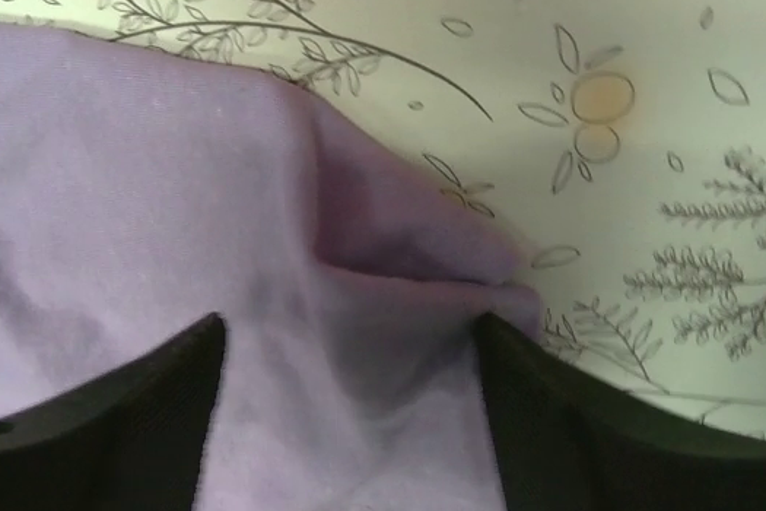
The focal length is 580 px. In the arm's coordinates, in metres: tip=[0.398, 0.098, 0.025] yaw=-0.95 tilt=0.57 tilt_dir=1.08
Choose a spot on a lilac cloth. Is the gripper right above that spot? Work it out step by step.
Lilac cloth: at (94, 193)
Where the gripper would land: (349, 324)
Gap right in the picture ~ -0.078 m
Gap up in the picture ~ 0.027 m
Picture right, in the arm's axes = (cos(yaw), sin(yaw)) = (cos(-0.95), sin(-0.95)) = (0.582, -0.813)
Picture up, in the arm's axes = (-sin(yaw), cos(yaw)) = (0.813, 0.582)
Move = gap right * picture right + gap up * picture up = -0.078 * (0.582, -0.813) + 0.027 * (0.813, 0.582) = (-0.023, 0.079) m
Target = tip + move = (0.398, 0.098) + (-0.023, 0.079) = (0.375, 0.177) m
Distance to move = sqrt((-0.023)**2 + 0.079**2) = 0.082 m
Lined up (within 0.02 m)? 0.082 >= 0.02, so no
